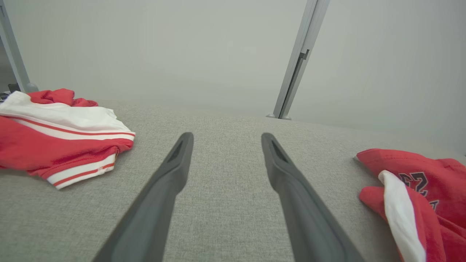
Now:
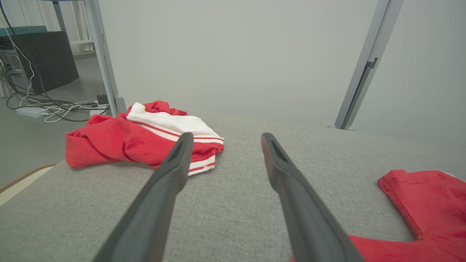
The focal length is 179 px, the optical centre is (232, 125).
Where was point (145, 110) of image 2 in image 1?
[31, 100]
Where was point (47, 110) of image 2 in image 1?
out of view
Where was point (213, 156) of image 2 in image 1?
[112, 156]
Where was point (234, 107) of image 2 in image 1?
[173, 97]
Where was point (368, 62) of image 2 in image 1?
[301, 53]
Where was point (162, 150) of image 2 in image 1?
[45, 151]
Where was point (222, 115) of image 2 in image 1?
[146, 106]
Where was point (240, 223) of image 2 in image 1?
hidden
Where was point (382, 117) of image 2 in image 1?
[314, 106]
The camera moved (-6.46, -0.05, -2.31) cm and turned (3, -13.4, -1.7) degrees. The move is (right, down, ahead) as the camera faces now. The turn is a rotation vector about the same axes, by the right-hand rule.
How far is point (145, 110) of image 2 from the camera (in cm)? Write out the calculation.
Same point in image 1: (31, 100)
Lens distortion: too large to triangulate
Depth by eye ≈ 32.7 cm
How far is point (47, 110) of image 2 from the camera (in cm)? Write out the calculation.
Same point in image 1: out of view, so can't triangulate
Depth by eye ≈ 109.4 cm
